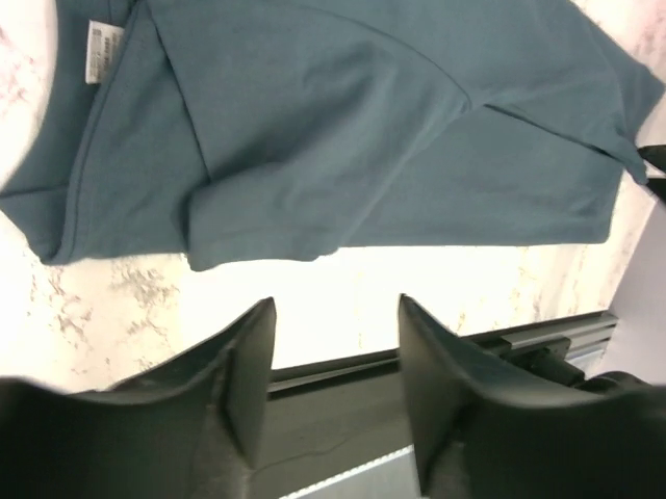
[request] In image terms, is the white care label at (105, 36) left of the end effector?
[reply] Yes
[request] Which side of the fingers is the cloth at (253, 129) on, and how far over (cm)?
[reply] Left 5 centimeters
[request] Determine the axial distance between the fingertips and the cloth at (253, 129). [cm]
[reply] Around 13 centimeters
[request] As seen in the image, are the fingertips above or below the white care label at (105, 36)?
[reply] Below
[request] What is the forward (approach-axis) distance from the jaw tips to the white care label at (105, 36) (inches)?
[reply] Around 5 inches
